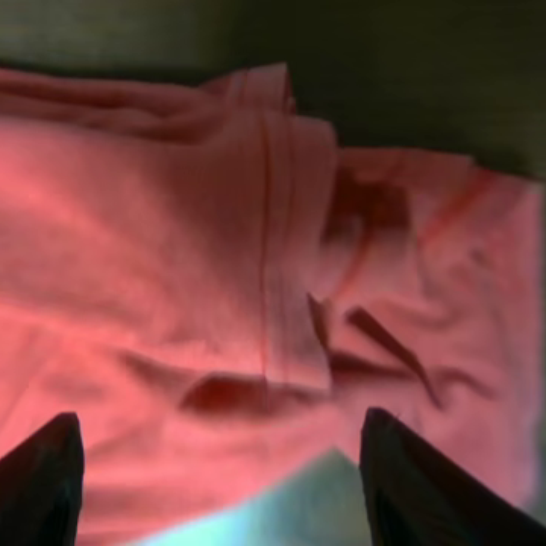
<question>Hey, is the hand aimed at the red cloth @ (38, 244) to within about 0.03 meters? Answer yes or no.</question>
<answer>no</answer>
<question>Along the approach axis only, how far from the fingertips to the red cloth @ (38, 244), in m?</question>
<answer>0.084 meters</answer>
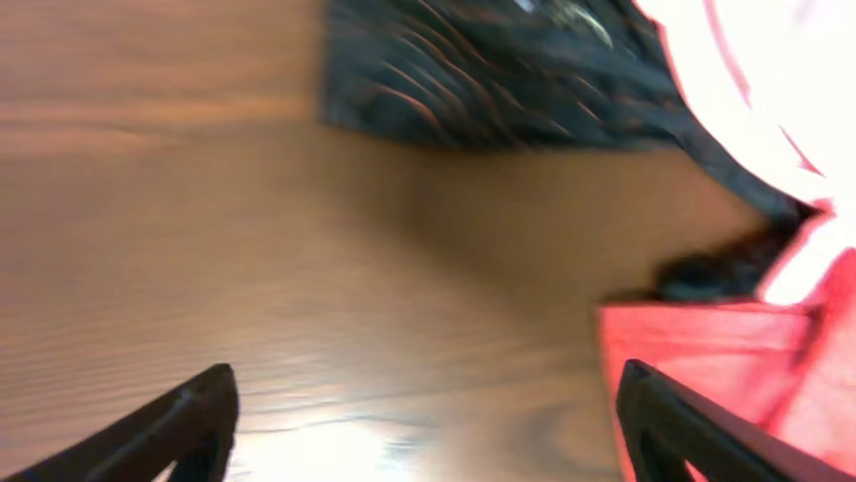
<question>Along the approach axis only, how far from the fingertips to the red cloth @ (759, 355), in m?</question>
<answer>0.117 meters</answer>
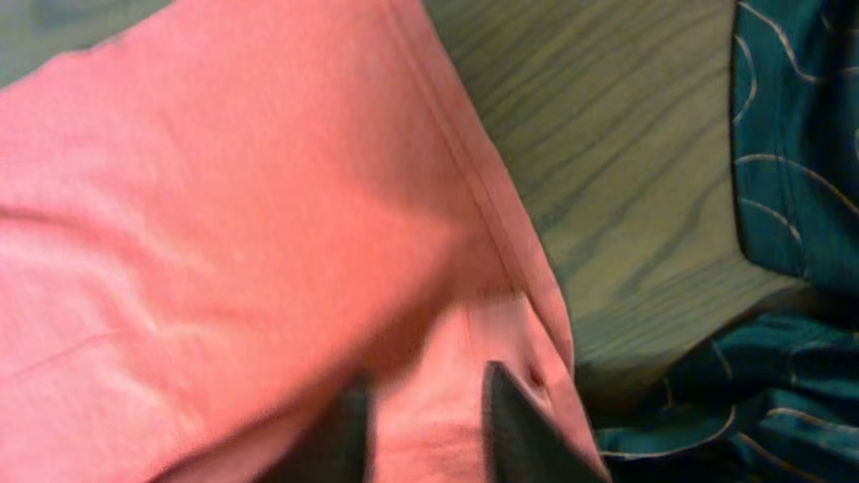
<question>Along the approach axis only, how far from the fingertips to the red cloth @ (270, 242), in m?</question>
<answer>0.116 meters</answer>
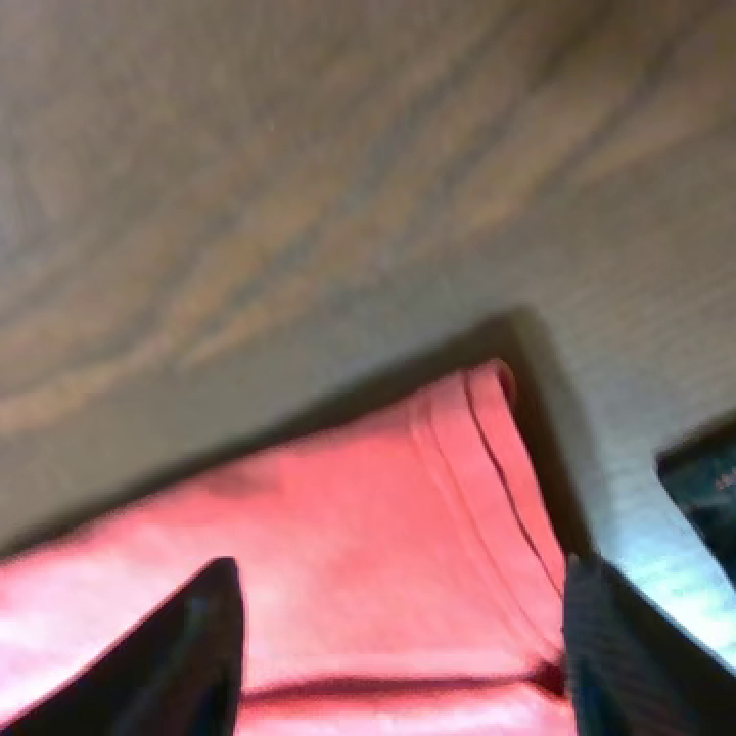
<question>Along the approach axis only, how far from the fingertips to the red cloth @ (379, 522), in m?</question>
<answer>0.099 meters</answer>
